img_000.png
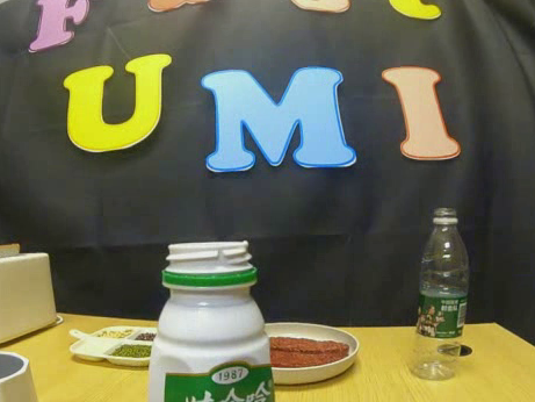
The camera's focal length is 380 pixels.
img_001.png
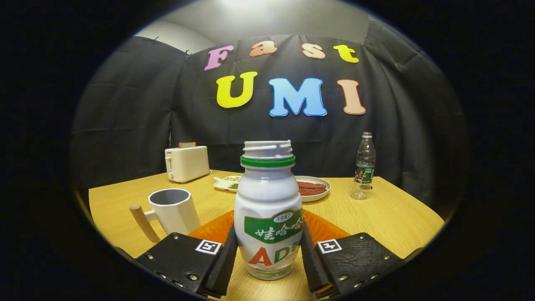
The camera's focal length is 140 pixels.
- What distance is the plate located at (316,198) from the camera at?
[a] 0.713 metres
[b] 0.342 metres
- b
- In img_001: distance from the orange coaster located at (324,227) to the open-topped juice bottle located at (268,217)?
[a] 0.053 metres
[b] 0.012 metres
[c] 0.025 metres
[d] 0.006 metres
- a
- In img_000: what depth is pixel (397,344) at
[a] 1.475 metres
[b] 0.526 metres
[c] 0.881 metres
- b
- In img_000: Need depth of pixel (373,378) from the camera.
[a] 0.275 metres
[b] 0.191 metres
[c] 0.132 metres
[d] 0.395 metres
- d
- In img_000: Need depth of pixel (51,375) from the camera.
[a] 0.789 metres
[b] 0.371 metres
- b
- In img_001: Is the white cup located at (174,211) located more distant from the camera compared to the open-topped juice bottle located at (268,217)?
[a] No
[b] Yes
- b
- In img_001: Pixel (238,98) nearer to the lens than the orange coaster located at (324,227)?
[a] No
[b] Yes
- a
